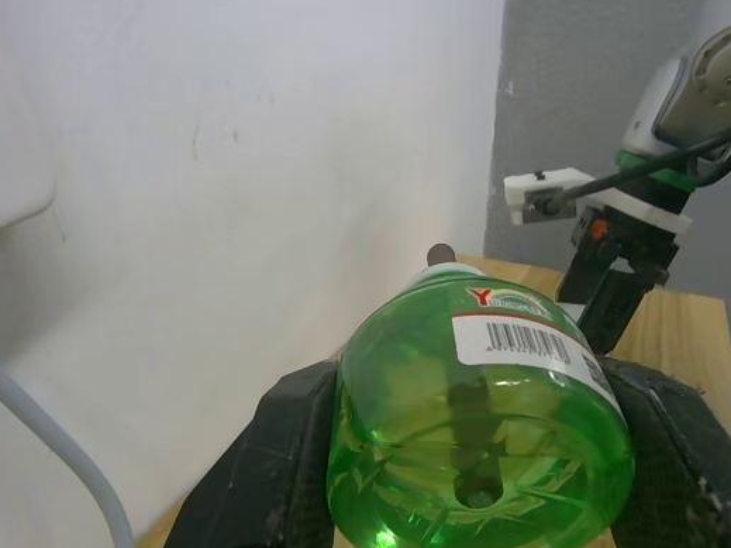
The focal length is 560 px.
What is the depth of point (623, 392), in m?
0.078
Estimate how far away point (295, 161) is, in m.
0.311
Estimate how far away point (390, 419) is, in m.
0.071
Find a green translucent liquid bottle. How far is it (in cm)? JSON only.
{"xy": [482, 434], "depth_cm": 7.1}
